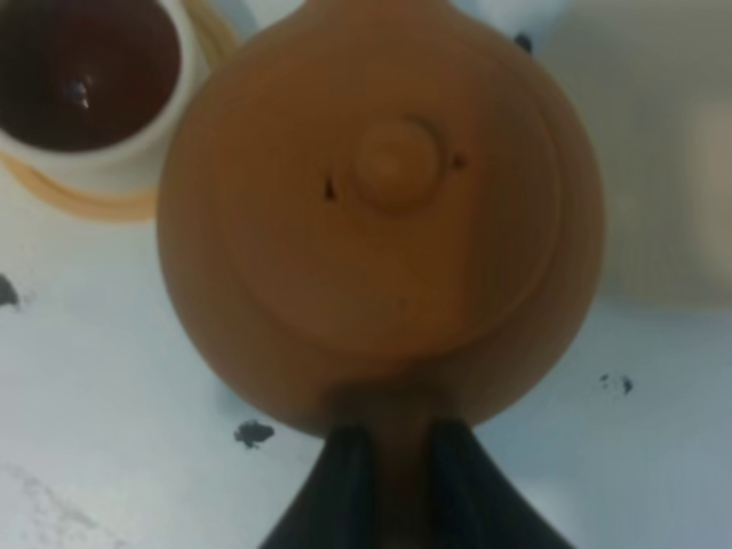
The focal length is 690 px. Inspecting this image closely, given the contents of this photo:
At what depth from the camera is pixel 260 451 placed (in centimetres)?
18.5

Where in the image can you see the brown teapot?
(383, 207)

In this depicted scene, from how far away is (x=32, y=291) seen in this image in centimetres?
18.2

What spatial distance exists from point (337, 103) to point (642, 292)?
0.369ft

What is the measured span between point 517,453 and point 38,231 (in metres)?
0.141

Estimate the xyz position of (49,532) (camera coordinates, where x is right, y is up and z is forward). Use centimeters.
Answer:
(-8.1, -6.5, 17.9)

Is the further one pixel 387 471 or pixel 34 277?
pixel 34 277

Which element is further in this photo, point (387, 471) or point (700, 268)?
point (700, 268)

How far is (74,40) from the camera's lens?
176 mm

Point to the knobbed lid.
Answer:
[396,162]

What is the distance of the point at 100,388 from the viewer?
0.598 feet

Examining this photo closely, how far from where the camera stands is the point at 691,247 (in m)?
0.188

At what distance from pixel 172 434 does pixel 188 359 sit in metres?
0.020

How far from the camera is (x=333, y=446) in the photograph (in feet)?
0.347

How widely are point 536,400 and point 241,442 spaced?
8.1 cm

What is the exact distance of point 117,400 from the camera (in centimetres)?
18.2

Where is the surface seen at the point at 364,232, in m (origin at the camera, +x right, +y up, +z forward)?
(0.000, 0.008, 0.123)

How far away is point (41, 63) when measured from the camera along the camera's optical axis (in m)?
0.173
